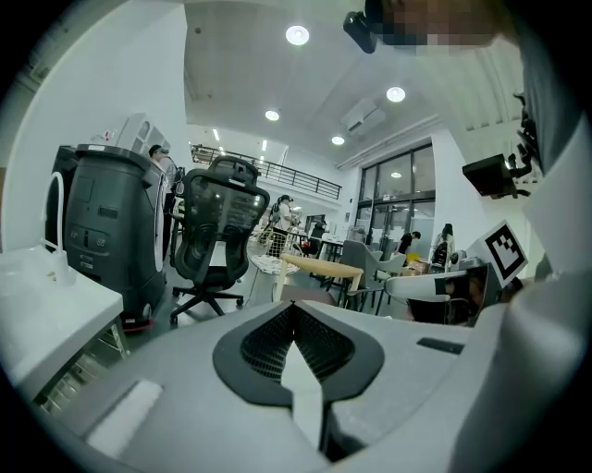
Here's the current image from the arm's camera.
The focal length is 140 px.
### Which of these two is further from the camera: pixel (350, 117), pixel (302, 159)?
Pixel (302, 159)

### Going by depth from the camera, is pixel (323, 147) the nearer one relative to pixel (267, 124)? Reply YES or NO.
NO

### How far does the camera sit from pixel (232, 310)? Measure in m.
Approx. 1.09m

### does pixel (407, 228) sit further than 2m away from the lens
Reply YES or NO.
YES

